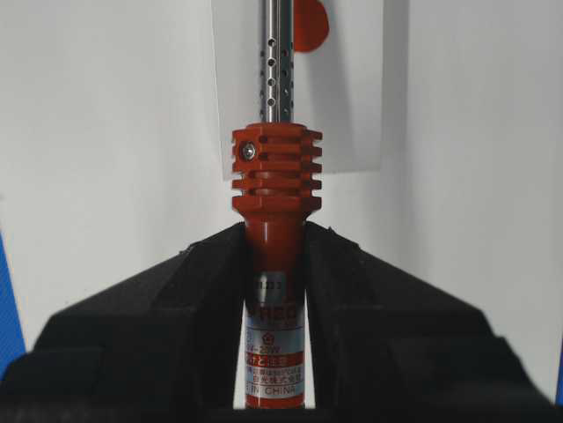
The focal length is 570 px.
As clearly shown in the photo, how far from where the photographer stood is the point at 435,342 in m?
0.075

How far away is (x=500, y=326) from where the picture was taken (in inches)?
9.47

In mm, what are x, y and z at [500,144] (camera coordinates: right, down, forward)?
(86, -29, 221)

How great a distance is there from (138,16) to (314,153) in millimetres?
91

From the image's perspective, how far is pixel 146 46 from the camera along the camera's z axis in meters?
0.202

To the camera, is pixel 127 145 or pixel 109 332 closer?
pixel 109 332

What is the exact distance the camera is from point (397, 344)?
0.075 m

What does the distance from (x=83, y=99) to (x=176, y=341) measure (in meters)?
0.154

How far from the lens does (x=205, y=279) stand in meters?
0.098

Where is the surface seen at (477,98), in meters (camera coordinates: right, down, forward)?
(0.075, -0.046, 0.216)

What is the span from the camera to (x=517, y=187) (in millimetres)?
226

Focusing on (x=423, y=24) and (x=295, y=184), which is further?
(x=423, y=24)

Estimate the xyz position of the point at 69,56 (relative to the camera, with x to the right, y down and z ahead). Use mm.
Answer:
(-73, -57, 201)

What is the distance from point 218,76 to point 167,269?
9.8cm

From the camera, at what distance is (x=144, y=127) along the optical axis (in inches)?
8.22

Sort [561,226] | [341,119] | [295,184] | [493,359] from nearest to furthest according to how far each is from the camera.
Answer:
[493,359] < [295,184] < [341,119] < [561,226]

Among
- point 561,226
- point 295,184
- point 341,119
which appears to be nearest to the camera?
point 295,184

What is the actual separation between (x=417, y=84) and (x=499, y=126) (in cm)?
3.7

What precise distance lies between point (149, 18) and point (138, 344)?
155 mm

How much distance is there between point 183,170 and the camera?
214mm

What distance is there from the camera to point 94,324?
0.077 meters

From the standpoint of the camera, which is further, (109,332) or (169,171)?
(169,171)

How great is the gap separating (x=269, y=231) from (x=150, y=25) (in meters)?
0.097
